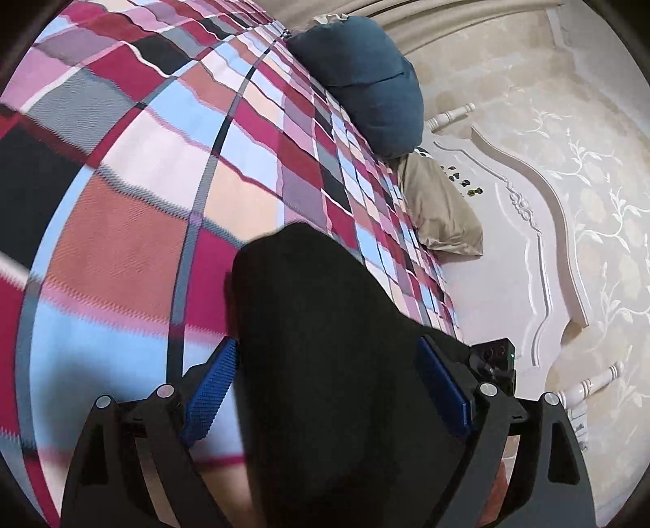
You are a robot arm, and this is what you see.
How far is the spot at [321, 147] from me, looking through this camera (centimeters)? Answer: 35.0 centimeters
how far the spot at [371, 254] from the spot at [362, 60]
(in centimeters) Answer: 57.1 centimeters
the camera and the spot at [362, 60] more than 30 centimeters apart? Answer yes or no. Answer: Yes
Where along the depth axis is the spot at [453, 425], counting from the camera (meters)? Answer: 0.066 meters
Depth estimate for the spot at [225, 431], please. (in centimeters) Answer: 9.2 centimeters
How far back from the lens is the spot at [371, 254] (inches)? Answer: 13.4 inches
